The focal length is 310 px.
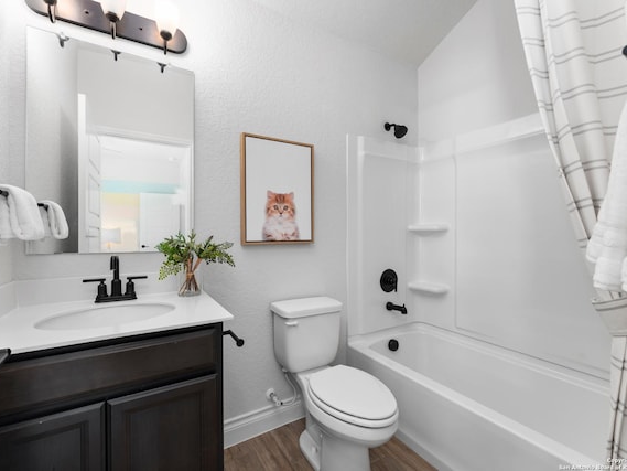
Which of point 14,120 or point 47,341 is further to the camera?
point 14,120

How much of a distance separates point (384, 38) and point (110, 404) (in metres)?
2.50

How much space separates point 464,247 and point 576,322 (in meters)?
0.69

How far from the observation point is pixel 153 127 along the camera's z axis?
4.84 feet

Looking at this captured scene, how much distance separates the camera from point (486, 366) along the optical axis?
1.95m

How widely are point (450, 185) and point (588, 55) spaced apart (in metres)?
1.16

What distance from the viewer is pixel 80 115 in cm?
132

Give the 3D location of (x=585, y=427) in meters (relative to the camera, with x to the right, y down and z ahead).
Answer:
(1.30, 0.92, 1.53)

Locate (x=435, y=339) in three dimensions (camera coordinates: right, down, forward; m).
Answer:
(0.88, 0.75, 2.25)

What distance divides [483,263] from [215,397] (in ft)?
5.76

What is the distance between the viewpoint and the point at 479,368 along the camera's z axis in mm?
1973

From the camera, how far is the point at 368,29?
2056 mm

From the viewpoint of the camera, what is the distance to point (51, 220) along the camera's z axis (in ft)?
3.97

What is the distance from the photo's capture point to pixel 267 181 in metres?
1.79

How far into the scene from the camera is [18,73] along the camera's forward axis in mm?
1199

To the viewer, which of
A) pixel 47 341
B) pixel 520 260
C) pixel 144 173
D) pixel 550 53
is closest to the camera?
pixel 47 341

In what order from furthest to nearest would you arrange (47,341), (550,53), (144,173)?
(144,173)
(550,53)
(47,341)

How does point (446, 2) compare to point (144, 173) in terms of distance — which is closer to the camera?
point (144, 173)

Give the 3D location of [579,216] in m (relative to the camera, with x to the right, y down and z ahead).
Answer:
(0.89, -0.06, 1.07)

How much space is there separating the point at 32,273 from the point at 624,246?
1943mm

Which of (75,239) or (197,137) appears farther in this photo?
(197,137)

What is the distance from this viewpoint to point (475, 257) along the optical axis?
6.76 ft

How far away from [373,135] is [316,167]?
0.53 m
